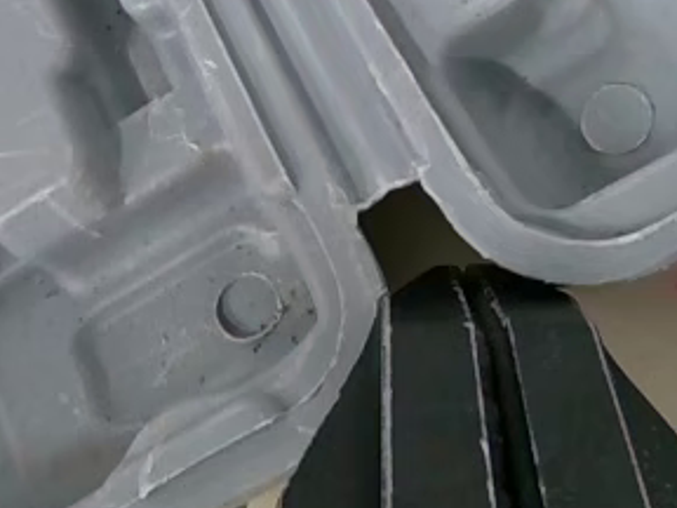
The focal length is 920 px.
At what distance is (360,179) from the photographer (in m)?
0.09

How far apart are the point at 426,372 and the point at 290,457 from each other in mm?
17

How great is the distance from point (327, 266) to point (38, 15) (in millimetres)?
54

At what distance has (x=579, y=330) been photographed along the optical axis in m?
0.08

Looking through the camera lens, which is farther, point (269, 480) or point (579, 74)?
point (579, 74)

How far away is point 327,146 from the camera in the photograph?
9.5cm

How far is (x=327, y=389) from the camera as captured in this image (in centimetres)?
8.4

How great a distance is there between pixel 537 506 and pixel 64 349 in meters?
0.07

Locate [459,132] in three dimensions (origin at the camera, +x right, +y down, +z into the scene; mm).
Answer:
(12, -12, 94)

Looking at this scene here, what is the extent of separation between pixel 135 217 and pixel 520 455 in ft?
0.21

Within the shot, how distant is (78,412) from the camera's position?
116 millimetres

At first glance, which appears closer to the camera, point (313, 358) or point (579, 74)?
point (313, 358)

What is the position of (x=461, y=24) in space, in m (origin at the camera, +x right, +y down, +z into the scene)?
(0.013, -0.024, 0.097)

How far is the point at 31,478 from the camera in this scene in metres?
0.12

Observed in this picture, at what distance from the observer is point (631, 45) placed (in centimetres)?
10.8

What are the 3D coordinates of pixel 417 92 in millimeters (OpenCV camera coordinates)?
(8, -16, 92)

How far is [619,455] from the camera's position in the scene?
0.213 ft

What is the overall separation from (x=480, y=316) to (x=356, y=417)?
21mm

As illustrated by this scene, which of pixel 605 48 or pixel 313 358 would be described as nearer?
pixel 313 358

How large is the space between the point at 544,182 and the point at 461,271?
1.4 cm

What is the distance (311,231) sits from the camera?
0.09 meters
